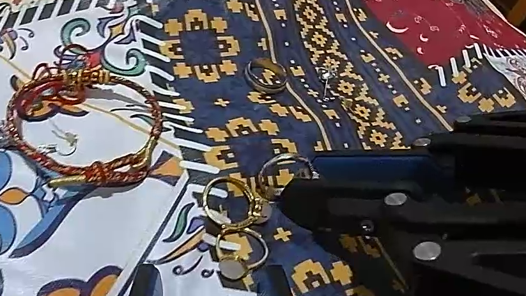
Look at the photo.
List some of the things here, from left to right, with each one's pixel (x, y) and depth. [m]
gold ring: [231, 267], 0.128 m
gold ring: [275, 79], 0.196 m

